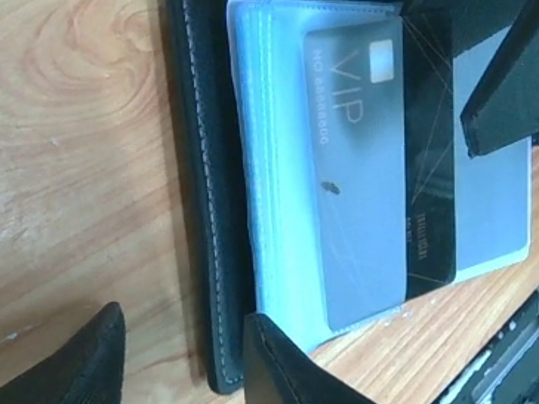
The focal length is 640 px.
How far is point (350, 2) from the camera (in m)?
0.174
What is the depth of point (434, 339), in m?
0.243
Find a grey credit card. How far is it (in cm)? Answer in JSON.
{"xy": [353, 55], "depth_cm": 17.3}
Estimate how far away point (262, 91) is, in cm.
15.5
